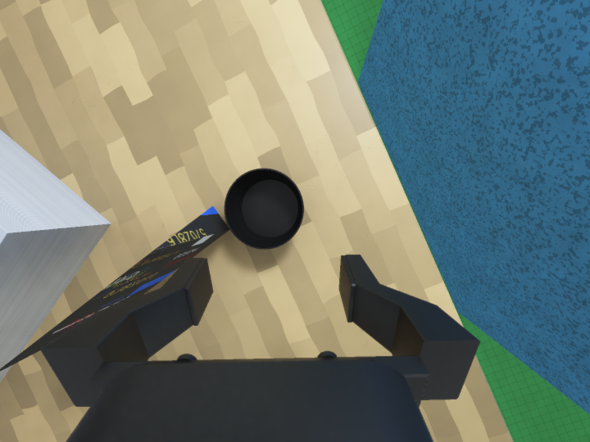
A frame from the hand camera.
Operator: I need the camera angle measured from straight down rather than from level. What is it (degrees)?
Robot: About 7°
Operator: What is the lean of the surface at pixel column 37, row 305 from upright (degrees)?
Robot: About 0°
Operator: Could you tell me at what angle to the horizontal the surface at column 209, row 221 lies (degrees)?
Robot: About 90°
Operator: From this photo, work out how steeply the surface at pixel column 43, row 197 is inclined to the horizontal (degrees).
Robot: About 90°
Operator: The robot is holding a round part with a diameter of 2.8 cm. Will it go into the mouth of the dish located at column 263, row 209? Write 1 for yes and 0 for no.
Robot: 1
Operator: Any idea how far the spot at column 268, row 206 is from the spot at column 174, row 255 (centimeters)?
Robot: About 8.1 cm
